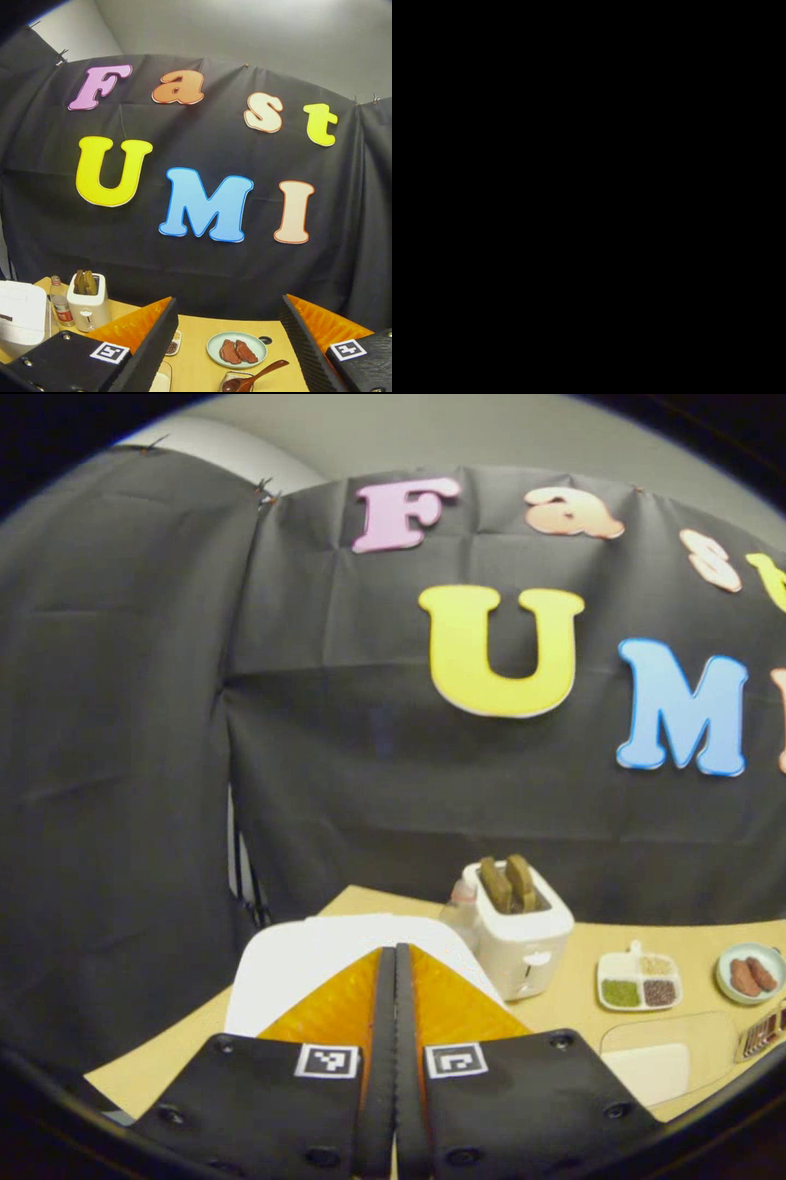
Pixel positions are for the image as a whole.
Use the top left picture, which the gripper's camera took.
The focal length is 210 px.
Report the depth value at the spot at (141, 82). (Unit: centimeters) That's 82.2 cm.
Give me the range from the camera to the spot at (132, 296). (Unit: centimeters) Its depth is about 77.6 cm.
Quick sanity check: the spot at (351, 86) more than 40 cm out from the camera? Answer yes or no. yes
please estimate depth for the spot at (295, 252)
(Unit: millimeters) 793 mm.
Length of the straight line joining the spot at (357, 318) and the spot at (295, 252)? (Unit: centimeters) 46.6 cm or so.
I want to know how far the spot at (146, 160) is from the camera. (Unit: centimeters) Maybe 80.5 cm.
